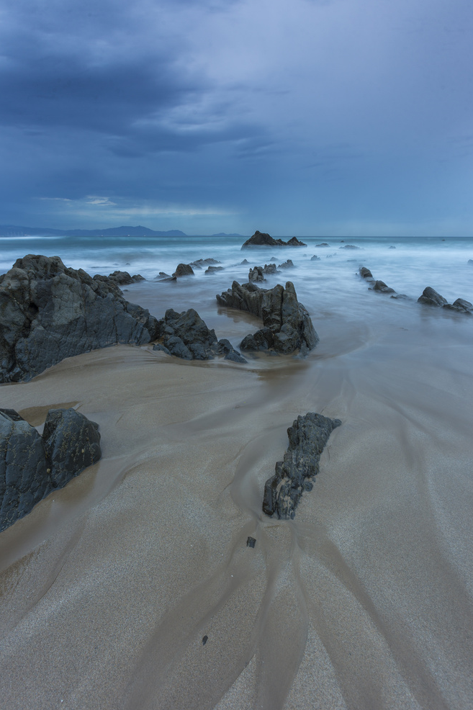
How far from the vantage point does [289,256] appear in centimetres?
3287

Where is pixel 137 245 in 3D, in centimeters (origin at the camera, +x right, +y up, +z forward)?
(-1549, 1719, 5277)

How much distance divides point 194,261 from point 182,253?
9917 millimetres

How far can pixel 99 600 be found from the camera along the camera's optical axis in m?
1.72

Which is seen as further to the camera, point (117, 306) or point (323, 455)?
point (117, 306)

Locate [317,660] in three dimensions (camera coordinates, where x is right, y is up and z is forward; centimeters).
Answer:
(34, -131, 146)

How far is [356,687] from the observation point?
1381 millimetres

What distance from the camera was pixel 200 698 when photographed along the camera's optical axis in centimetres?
134

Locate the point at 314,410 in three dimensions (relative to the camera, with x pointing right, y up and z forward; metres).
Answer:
(0.84, -0.60, 3.68)

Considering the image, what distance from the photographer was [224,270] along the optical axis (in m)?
21.2

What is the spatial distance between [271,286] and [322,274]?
5.49 meters

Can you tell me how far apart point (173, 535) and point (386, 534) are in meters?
1.31

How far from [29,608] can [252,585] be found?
44.6 inches

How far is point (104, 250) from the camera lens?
39081 millimetres

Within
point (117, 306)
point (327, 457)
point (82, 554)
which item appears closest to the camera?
point (82, 554)

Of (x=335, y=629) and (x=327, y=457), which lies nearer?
(x=335, y=629)

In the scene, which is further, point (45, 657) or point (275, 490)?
point (275, 490)

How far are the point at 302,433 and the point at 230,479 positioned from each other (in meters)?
0.73

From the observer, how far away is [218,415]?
3.57 meters

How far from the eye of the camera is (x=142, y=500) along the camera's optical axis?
7.80 ft

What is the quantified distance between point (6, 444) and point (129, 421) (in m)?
1.27

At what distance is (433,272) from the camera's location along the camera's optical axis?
736 inches

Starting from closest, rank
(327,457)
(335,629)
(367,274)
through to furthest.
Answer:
(335,629), (327,457), (367,274)
